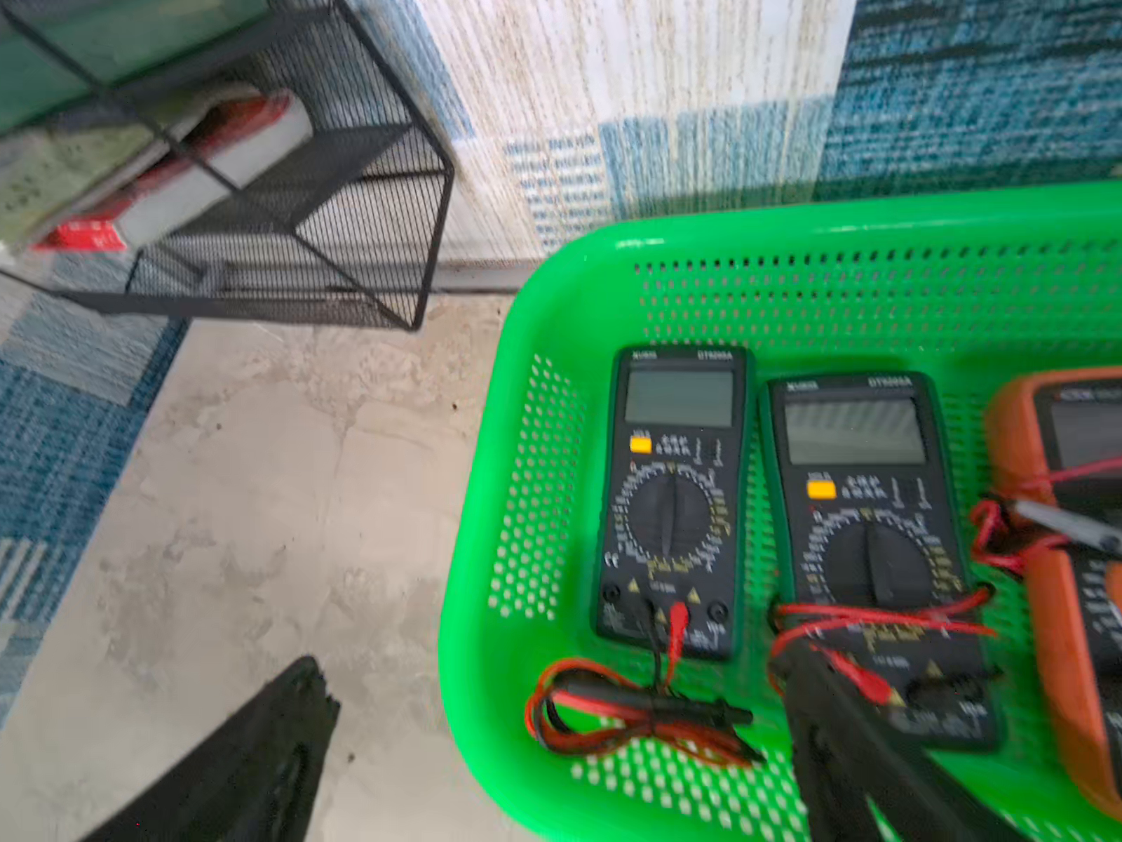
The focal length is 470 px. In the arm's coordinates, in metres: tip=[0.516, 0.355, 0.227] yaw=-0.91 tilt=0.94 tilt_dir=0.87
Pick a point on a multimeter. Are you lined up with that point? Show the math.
Multimeter: pixel (671, 548)
Going straight down, the gripper lands at: (649, 673)
Offset right in the picture ≈ 0.017 m
Offset up in the picture ≈ 0.058 m
Picture right, in the arm's axes = (cos(yaw), sin(yaw)) = (cos(-0.91), sin(-0.91)) = (0.614, -0.790)
Picture up, in the arm's axes = (-sin(yaw), cos(yaw)) = (0.790, 0.614)
Move = offset right × picture right + offset up × picture up = 0.017 × (0.614, -0.790) + 0.058 × (0.790, 0.614) = (0.056, 0.022) m
Goal = tip + move = (0.516, 0.355) + (0.056, 0.022) = (0.572, 0.377) m
Length of the move = √(0.056² + 0.022²) = 0.060 m
Lined up (within 0.02 m)? 0.060 ≥ 0.02, so no
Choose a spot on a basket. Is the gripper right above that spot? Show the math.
Basket: pixel (970, 288)
Going straight down, the gripper lands at: (649, 673)
Offset right in the picture ≈ 0.176 m
Offset up in the picture ≈ 0.161 m
Picture right, in the arm's axes = (cos(yaw), sin(yaw)) = (cos(-0.91), sin(-0.91)) = (0.614, -0.790)
Picture up, in the arm's axes = (-sin(yaw), cos(yaw)) = (0.790, 0.614)
Move = offset right × picture right + offset up × picture up = 0.176 × (0.614, -0.790) + 0.161 × (0.790, 0.614) = (0.235, -0.040) m
Goal = tip + move = (0.516, 0.355) + (0.235, -0.040) = (0.751, 0.315) m
Length of the move = √(0.235² + (-0.040)²) = 0.238 m
Lined up (within 0.02 m)? 0.238 ≥ 0.02, so no
